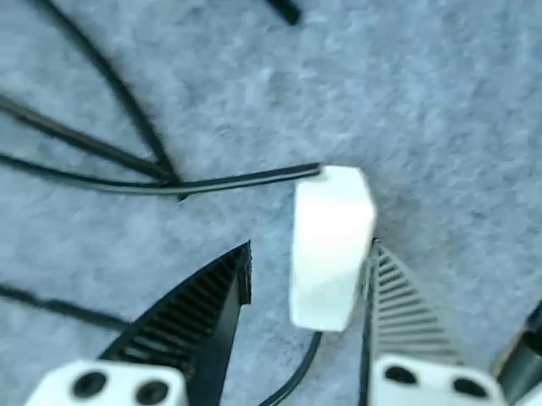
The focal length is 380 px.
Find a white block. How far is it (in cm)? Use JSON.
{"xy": [330, 245], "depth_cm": 11.0}
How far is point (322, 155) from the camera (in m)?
0.124
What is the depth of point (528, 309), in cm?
14.4
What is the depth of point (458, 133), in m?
0.118
